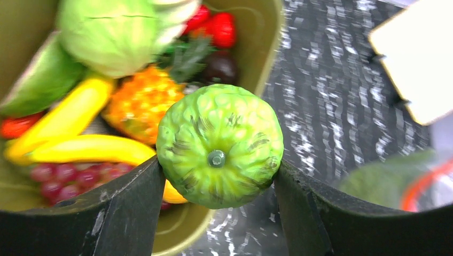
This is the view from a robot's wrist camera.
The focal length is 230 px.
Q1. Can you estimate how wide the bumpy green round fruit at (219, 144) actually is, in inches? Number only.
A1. 2.5

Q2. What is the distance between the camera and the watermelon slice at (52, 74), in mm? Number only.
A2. 249

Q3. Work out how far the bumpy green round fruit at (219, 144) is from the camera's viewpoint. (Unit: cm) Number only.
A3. 11.3

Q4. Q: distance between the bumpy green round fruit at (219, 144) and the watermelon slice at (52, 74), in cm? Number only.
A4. 23.9

